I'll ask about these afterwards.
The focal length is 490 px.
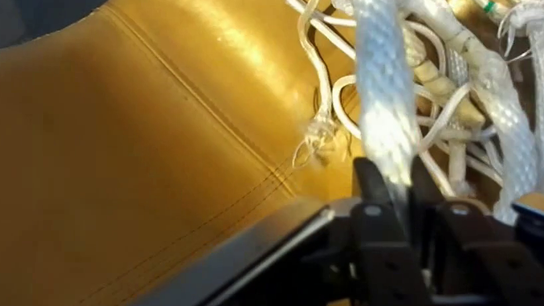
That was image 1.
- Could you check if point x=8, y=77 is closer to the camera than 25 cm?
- no
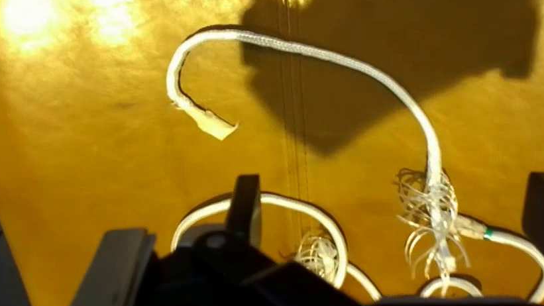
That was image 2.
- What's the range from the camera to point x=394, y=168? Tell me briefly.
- Approximately 31.4 cm.
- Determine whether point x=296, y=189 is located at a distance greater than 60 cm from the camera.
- no
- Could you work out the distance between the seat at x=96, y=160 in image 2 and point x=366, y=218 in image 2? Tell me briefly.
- approx 18.8 cm
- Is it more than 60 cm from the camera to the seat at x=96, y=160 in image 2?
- no
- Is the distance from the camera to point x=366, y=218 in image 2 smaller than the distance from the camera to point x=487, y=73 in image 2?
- no
